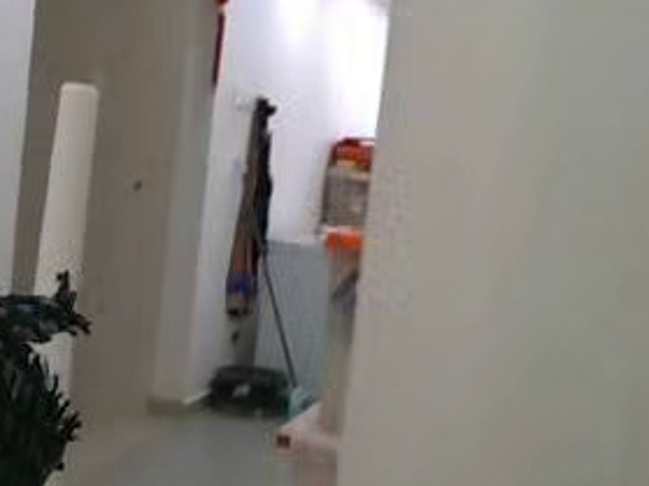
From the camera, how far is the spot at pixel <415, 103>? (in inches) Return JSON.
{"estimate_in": 2.8}

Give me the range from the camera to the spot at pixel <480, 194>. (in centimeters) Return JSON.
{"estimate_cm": 6.8}

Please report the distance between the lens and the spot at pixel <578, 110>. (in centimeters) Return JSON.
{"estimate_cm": 6.7}

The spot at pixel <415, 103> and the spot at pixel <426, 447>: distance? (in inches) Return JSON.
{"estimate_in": 1.0}

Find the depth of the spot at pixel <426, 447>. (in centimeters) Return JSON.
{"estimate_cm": 7.0}

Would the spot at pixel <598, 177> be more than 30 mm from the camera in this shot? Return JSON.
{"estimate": true}

